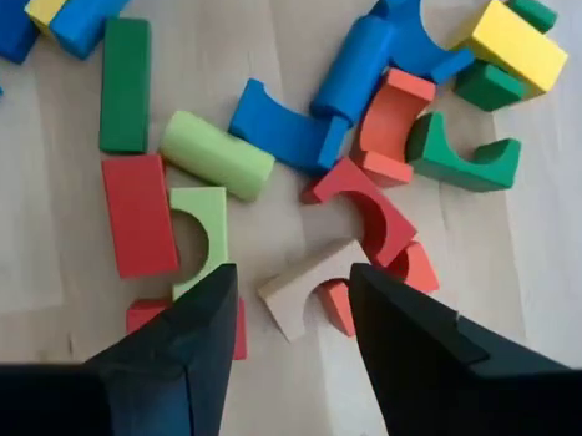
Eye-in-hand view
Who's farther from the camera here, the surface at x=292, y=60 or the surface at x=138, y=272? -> The surface at x=292, y=60
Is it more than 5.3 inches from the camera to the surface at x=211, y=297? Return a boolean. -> False
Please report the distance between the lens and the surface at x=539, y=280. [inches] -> ~11.2 inches
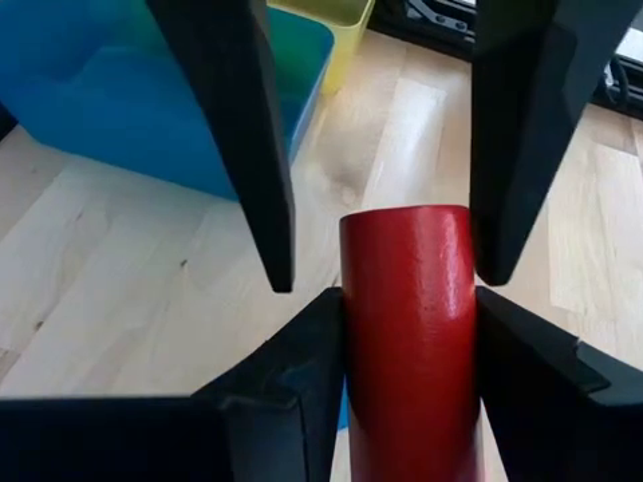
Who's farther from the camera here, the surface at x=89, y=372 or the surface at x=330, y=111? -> The surface at x=330, y=111
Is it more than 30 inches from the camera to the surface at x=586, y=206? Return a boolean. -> False
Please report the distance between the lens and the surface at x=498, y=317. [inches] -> ~3.3 inches
